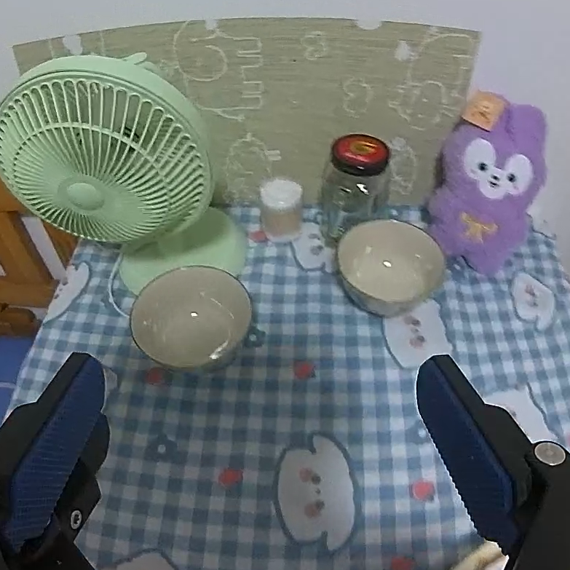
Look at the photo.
[request] Suppose a lens blur is added that grows stronger with distance from the camera. Which of the green desk fan or the purple plush rabbit would be more blurred?
[reply] the purple plush rabbit
[request] Suppose the green desk fan and the purple plush rabbit switched positions. On which side of the green desk fan would the purple plush rabbit then be, right or left?
[reply] left
[request] From the camera's view, would pushing the red-and-black lid on its right side make it slide toward the green desk fan?
[reply] yes
[request] Sliding the purple plush rabbit straight sideways in the image until it meets the red-and-black lid, which direction would it travel: left or right?
[reply] left
[request] If a fog effect that thickens with distance were added to this image, which of the green desk fan or the red-and-black lid would stay more clearly visible?
[reply] the green desk fan
